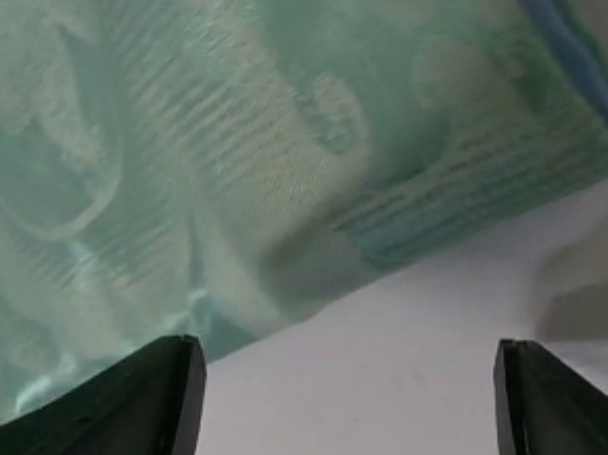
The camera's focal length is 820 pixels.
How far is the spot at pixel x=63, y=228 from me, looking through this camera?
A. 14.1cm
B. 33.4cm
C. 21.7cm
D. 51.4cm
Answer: C
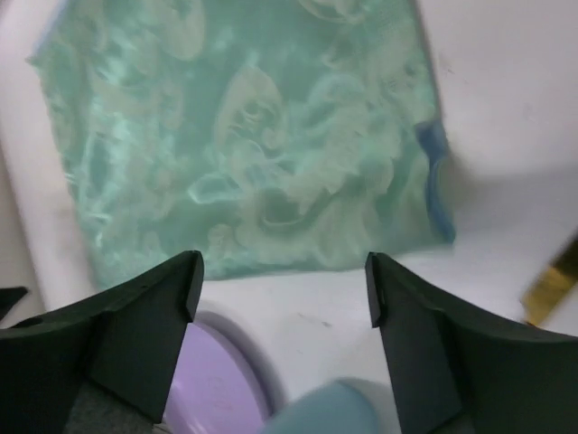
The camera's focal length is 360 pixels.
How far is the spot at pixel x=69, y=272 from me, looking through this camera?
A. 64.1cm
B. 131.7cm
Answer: A
